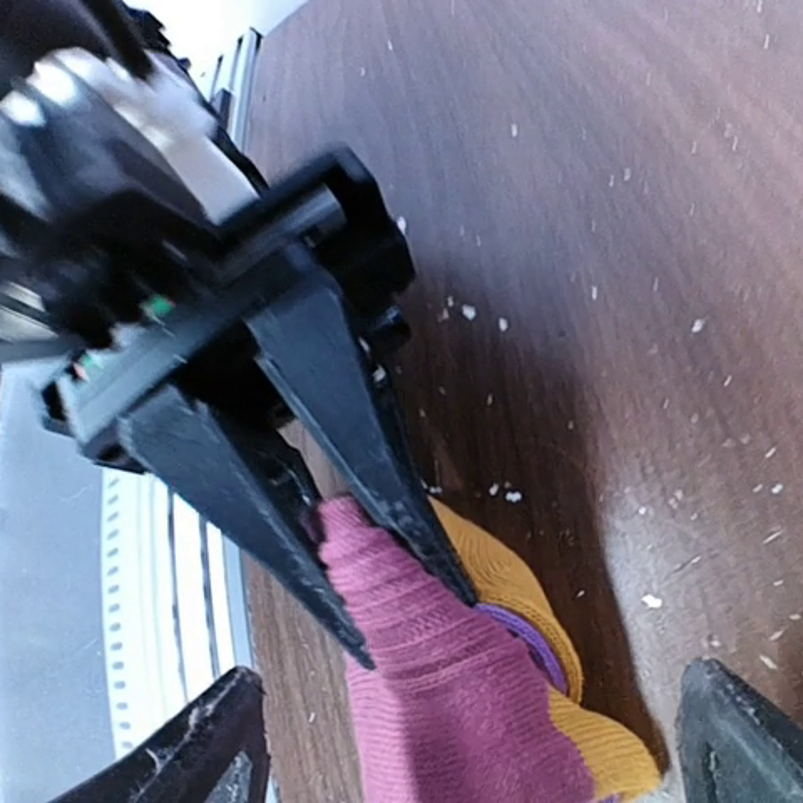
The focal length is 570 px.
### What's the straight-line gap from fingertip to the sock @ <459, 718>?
Approximately 1.7 cm.

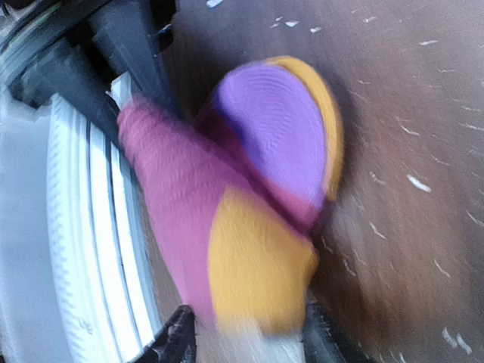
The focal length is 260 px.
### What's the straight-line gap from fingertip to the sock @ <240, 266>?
Approximately 3.1 cm.

